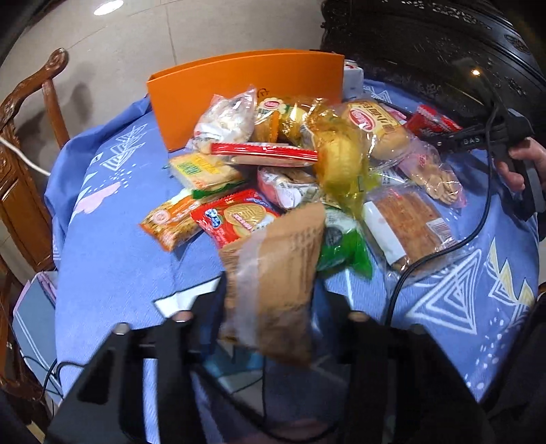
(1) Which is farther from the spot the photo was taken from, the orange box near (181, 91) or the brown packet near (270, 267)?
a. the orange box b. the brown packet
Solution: a
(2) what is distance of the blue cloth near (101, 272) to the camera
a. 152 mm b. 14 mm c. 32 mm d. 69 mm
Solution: a
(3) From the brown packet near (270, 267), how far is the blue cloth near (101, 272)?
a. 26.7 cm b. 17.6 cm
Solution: b
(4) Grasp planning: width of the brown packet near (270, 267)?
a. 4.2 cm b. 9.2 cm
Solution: a
